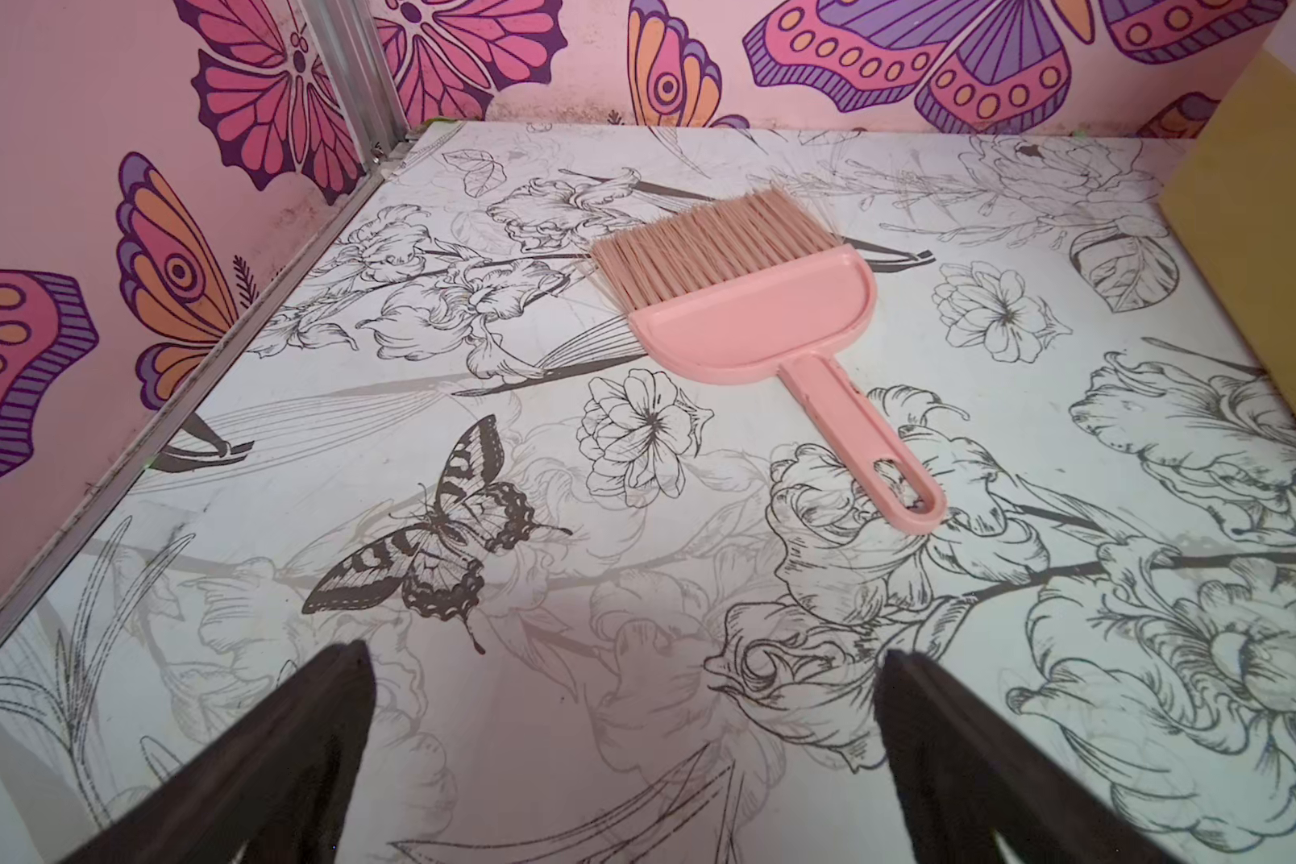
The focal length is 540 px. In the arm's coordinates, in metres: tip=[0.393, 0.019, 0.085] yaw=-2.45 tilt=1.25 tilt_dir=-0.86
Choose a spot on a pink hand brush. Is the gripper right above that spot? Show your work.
Pink hand brush: at (741, 288)
Going straight down, the gripper lands at: (643, 775)
Offset right in the picture: about 0.052 m
Offset up in the picture: about 0.180 m
Picture right, in the arm's axes = (cos(yaw), sin(yaw)) = (cos(-2.45), sin(-2.45)) = (-0.770, -0.638)
Picture up, in the arm's axes = (-sin(yaw), cos(yaw)) = (0.638, -0.770)
Move = offset right * picture right + offset up * picture up = 0.052 * (-0.770, -0.638) + 0.180 * (0.638, -0.770) = (0.075, -0.172) m
New position = tip + move = (0.393, 0.019) + (0.075, -0.172) = (0.468, -0.153) m
Distance to move = sqrt(0.075^2 + (-0.172)^2) = 0.188 m
Lined up (within 0.02 m)? 0.188 >= 0.02, so no
